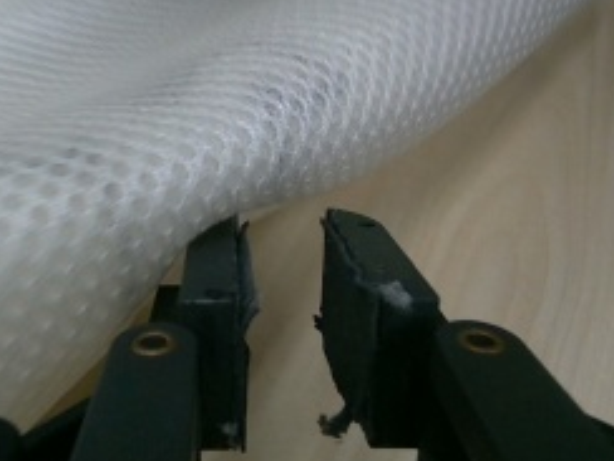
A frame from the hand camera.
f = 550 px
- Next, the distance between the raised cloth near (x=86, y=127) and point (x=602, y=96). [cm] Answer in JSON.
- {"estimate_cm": 15.5}
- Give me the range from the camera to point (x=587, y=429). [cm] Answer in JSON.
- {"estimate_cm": 5.7}
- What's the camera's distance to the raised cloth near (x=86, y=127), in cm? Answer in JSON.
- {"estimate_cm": 10.5}
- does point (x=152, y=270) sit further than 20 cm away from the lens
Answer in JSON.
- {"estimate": false}
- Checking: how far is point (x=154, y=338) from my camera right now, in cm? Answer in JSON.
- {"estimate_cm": 6.8}
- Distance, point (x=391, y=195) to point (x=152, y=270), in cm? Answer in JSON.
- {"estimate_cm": 7.3}
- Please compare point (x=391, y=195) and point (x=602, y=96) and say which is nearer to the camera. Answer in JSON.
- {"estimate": "point (x=391, y=195)"}
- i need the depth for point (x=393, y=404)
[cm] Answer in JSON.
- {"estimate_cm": 7.5}
